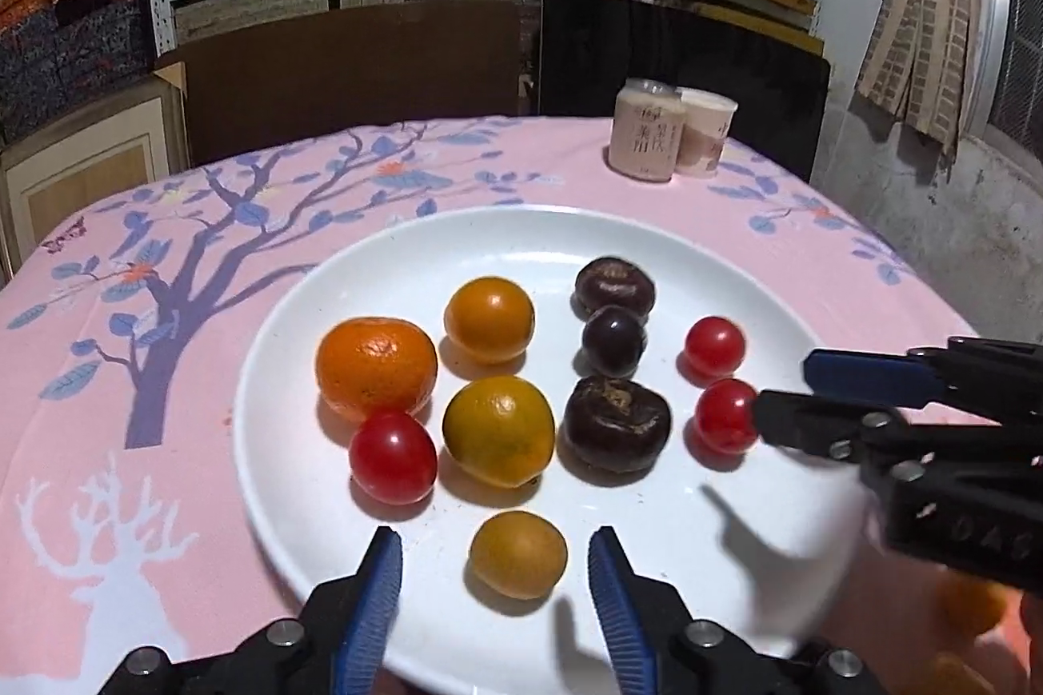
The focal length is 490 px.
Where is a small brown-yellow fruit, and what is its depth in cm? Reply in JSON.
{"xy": [516, 550], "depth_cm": 13.5}
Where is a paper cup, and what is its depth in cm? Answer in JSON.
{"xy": [707, 113], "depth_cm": 36.9}
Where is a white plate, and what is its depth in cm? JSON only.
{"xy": [756, 543], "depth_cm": 16.3}
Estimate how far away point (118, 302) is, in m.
0.258
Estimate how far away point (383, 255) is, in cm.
23.8
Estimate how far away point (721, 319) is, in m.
0.209
